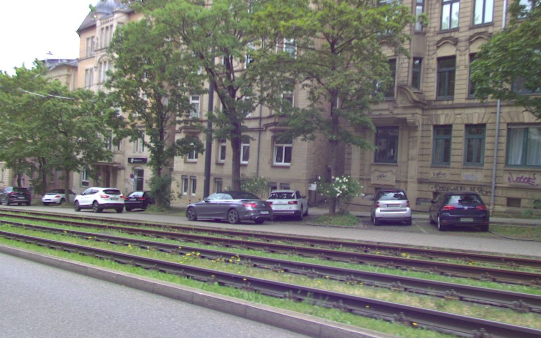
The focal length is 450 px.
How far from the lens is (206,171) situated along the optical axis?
3120 cm

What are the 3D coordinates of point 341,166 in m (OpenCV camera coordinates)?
(5.03, -0.13, 31.38)

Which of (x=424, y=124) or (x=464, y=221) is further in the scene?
(x=424, y=124)

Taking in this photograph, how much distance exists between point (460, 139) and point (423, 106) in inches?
99.4

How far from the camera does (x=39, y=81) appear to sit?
40.5m

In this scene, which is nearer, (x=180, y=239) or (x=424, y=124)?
(x=180, y=239)

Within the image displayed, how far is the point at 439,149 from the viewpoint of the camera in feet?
76.8

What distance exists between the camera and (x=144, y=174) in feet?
132

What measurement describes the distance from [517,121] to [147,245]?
58.1 ft

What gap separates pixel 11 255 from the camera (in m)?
9.31

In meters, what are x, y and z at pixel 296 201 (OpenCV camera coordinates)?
(1.22, 1.53, 21.18)

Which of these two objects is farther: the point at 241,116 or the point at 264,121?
the point at 264,121

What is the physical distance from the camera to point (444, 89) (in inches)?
968

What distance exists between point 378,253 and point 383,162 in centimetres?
1553

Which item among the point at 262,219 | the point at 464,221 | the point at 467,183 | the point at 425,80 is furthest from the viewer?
the point at 425,80

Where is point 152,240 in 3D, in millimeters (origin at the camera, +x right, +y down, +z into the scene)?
(-3231, 1920, 12228)

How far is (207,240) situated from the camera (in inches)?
446

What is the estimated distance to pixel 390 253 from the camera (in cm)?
987

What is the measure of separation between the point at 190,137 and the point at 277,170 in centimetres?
960

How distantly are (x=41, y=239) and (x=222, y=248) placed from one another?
5.44 m

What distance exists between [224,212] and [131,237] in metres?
6.42

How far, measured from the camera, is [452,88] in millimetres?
25719

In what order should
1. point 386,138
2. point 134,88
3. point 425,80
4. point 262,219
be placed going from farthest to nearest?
point 134,88 → point 386,138 → point 425,80 → point 262,219
